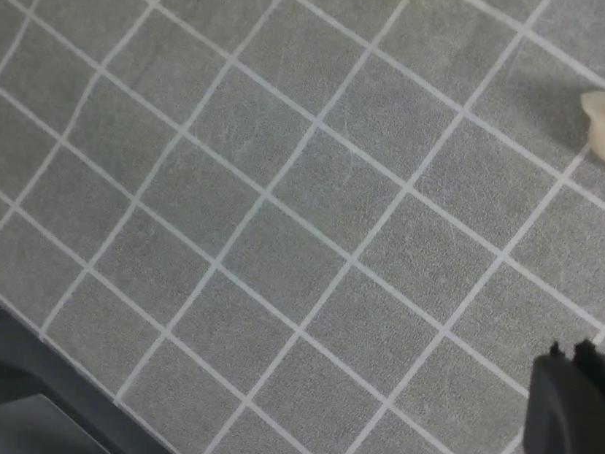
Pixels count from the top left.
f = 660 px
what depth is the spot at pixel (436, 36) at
around 28.3 cm
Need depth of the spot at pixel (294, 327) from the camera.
around 29.0 cm
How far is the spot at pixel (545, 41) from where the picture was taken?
around 27.3 cm
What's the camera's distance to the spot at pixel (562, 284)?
around 26.5 cm
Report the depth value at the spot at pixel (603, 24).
around 26.9 cm
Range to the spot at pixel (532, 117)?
around 27.2 cm
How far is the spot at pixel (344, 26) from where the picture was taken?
around 29.3 cm
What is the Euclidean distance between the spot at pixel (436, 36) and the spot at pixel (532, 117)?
around 5.3 cm
